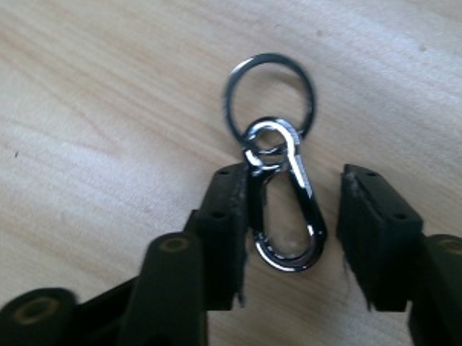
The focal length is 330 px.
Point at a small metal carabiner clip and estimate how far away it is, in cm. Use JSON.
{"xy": [262, 170], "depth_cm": 9.2}
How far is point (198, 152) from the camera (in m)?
0.108
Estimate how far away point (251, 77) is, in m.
0.106
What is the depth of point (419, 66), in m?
0.105
